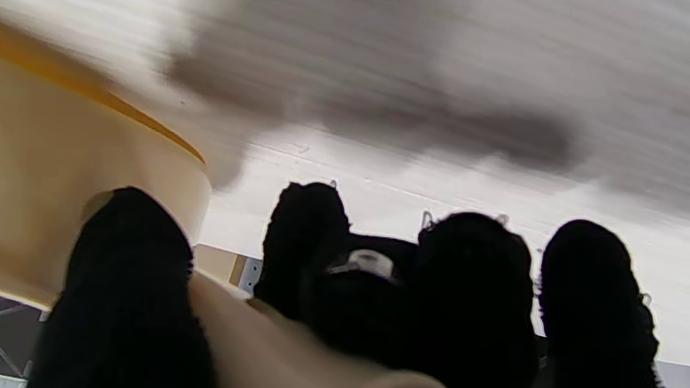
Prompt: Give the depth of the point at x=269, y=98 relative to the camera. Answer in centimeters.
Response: Somewhere near 12.3 cm.

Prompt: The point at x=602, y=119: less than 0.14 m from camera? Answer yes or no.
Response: Yes.

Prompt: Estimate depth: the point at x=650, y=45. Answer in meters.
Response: 0.063 m, roughly.

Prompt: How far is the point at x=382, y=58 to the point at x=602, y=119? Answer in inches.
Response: Best guess: 1.6 in.

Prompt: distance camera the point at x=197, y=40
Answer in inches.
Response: The depth is 4.1 in.

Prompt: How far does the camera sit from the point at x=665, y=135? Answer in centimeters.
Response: It's about 8.3 cm away.

